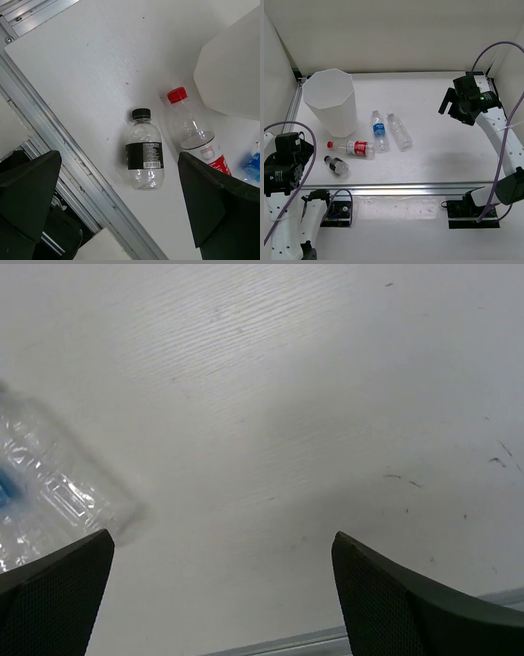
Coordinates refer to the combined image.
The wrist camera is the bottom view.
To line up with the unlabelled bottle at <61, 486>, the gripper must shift left.
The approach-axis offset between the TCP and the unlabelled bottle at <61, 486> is 0.182 m.
